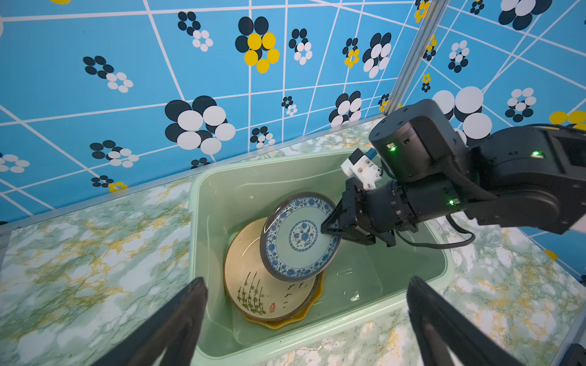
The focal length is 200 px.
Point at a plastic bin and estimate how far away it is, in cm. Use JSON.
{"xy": [236, 192], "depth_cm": 38.5}
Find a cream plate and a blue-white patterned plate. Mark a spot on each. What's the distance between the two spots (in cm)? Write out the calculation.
Cream plate: pixel (269, 299), depth ≈ 37.5 cm
Blue-white patterned plate: pixel (298, 250), depth ≈ 35.7 cm
Offset in the image plane ≈ 10.5 cm
Depth offset = 37.5 - 35.7 = 1.8 cm
Total distance = √(offset in the image plane² + depth offset²) = √(10.5² + 1.8²) = 10.7 cm
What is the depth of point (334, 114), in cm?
78.5
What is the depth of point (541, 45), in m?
0.491
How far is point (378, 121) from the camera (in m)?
0.858
